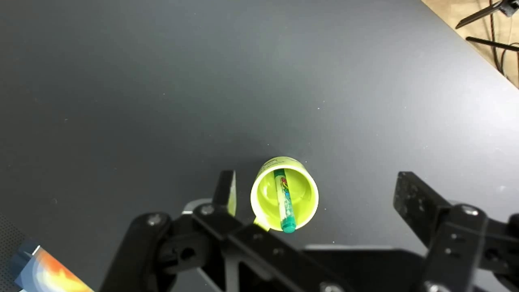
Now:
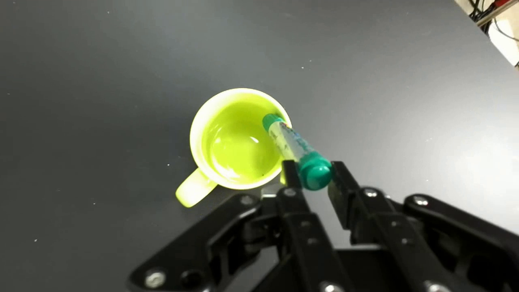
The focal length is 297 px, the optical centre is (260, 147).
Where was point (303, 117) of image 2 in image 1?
[322, 150]
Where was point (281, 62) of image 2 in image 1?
[300, 109]
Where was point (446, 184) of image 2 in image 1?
[438, 182]
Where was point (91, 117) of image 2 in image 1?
[173, 175]
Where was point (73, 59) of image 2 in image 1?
[149, 136]
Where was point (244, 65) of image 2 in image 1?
[272, 117]
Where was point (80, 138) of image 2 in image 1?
[170, 190]
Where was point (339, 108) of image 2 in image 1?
[349, 138]
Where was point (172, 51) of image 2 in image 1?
[217, 117]
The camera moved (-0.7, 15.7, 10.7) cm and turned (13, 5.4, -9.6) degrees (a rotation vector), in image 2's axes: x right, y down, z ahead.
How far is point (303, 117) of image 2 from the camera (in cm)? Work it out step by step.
Match in image 1: (322, 150)
Lens distortion: small
Without the rotation = (322, 150) rotated by (-13, -5.4, 9.6) degrees = (288, 226)
Disparity in y = 226 - 117 = 109 px
Pixels from centre = 226 - 147 = 79 px
Depth = (focal length · move down - pixels from centre · move ahead) / disparity = (297 · 15.7 - 79 · 10.7) / 109 = (4662.9 - 845.3) / 109 = 3817.6 / 109 = 35.0 cm
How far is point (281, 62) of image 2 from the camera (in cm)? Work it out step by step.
Match in image 1: (300, 109)
Lens distortion: small
Without the rotation = (300, 109) rotated by (-13, -5.4, 9.6) degrees = (272, 181)
Disparity in y = 181 - 62 = 119 px
Pixels from centre = 181 - 147 = 34 px
Depth = (focal length · move down - pixels from centre · move ahead) / disparity = (297 · 15.7 - 34 · 10.7) / 119 = (4662.9 - 363.8) / 119 = 4299.1 / 119 = 36.1 cm
